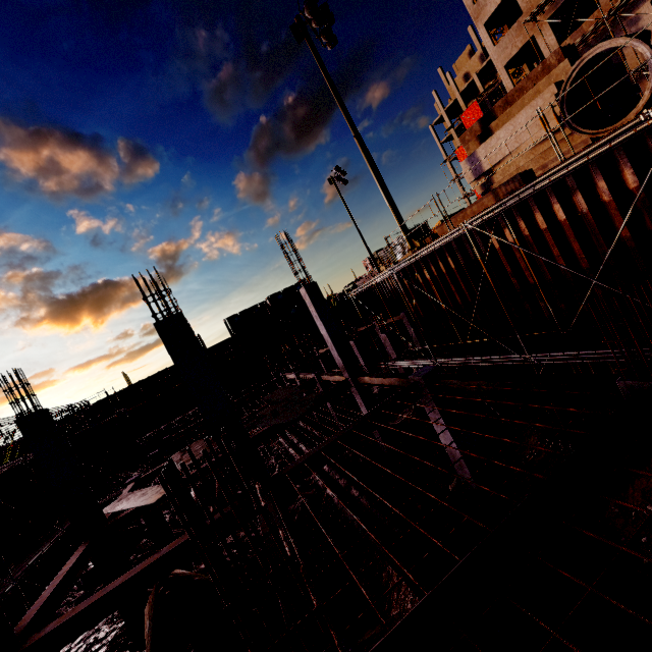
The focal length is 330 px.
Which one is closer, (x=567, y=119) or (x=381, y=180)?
(x=567, y=119)

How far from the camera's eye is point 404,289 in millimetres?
15016

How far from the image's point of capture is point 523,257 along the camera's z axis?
9.41 meters

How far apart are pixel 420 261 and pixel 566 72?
701 centimetres

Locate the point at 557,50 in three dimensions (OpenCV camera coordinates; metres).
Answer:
(7.17, -8.53, 10.09)

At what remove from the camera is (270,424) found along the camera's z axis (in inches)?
481

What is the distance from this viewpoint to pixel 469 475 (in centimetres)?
859

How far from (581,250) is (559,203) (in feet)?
4.16

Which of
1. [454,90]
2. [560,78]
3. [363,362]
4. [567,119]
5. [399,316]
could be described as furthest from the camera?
[454,90]

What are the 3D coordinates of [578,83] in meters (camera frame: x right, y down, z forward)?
(5.36, -5.16, 6.93)

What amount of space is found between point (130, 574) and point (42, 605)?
2628 millimetres

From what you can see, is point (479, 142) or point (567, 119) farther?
point (479, 142)

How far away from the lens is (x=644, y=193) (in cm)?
659

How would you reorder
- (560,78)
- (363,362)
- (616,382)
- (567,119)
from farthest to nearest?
1. (363,362)
2. (560,78)
3. (567,119)
4. (616,382)

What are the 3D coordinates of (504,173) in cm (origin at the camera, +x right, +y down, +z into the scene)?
(668, -569, 1218)

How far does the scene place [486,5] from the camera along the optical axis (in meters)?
27.7

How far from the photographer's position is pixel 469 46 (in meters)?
60.0

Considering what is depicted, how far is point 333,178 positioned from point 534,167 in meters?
23.4

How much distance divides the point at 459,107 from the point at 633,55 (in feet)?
155

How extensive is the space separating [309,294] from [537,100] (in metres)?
9.78

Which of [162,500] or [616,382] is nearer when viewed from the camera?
[616,382]

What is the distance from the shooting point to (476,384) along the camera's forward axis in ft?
23.4

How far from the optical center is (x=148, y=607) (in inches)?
334
